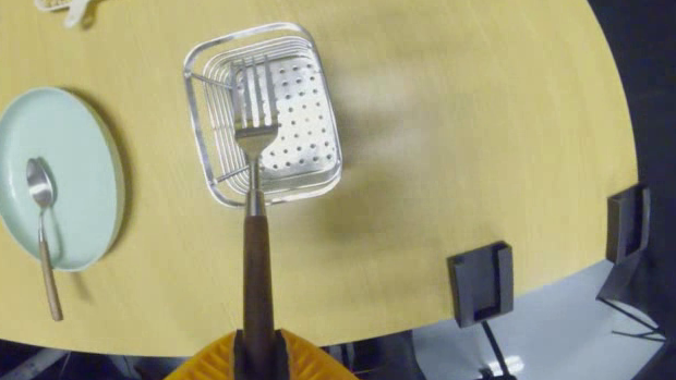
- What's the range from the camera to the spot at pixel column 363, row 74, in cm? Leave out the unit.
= 26.4
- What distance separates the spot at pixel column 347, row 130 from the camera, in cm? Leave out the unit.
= 27.1
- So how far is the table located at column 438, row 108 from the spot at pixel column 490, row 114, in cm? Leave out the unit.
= 4.7
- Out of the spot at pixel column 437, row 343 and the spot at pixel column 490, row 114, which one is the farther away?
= spot at pixel column 437, row 343
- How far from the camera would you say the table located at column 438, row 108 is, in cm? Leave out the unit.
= 26.8
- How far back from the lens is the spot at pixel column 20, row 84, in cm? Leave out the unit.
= 25.7
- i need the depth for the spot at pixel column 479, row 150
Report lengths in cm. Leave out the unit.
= 27.4
